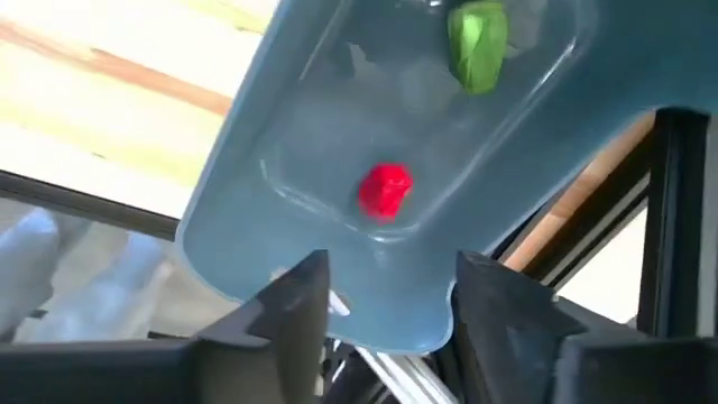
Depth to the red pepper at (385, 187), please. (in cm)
21.2

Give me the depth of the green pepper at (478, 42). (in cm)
16.1

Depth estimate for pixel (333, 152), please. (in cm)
21.1

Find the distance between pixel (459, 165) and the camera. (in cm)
21.9

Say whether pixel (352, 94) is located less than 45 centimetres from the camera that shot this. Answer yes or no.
Yes

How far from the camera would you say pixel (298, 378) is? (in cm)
7.2

